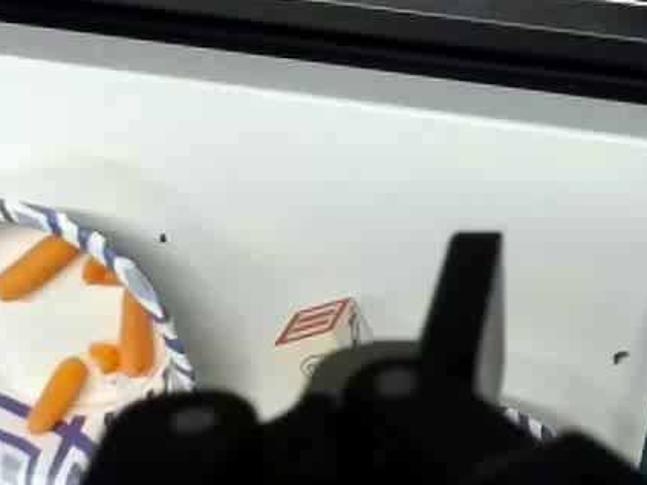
Query: Find the distance between the spot at (173,239) and the camera. A rough figure will do.
Result: 531mm
Query: Find the distance between the spot at (632,452) and the camera. A rough figure will do.
Result: 510mm
Query: Find the distance between the spot at (118,201) and the camera. A rough figure will do.
Result: 530mm
Query: Find the distance between the spot at (318,318) and the camera. A rough figure will do.
Result: 513mm
Query: Find the distance between the spot at (580,260) and the camera. A rough figure will do.
Result: 473mm
Query: Find the distance between the spot at (500,452) and the camera. A rough figure will do.
Result: 98mm
Query: Tell me the distance from the viewpoint to the spot at (343,149). A rough figure will do.
Result: 484mm
